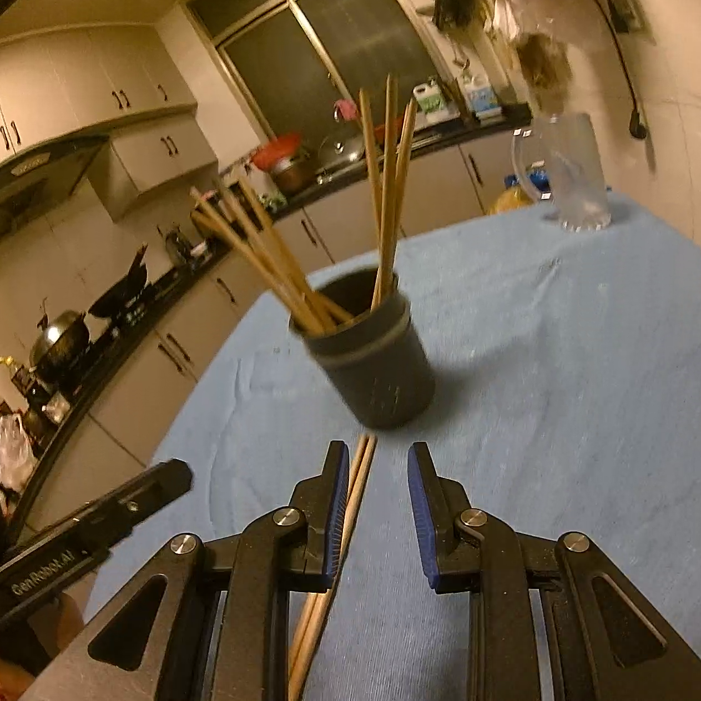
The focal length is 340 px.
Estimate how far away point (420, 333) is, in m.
0.34
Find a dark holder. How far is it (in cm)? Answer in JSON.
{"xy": [376, 363], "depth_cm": 21.9}
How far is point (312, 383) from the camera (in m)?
0.35
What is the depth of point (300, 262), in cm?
158.5
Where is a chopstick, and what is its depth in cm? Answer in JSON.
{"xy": [318, 611], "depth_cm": 16.2}
